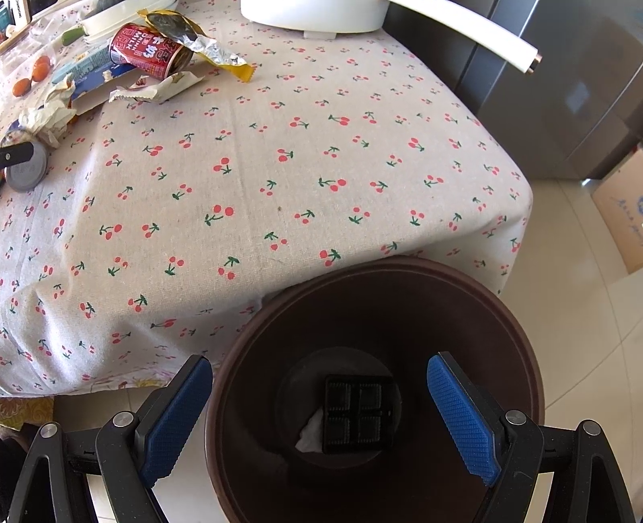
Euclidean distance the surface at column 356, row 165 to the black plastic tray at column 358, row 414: 0.343 m
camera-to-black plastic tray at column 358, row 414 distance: 0.374 m
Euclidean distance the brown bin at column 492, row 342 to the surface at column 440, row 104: 0.240 m
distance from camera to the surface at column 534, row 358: 0.174 m
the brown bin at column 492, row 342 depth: 0.204 m
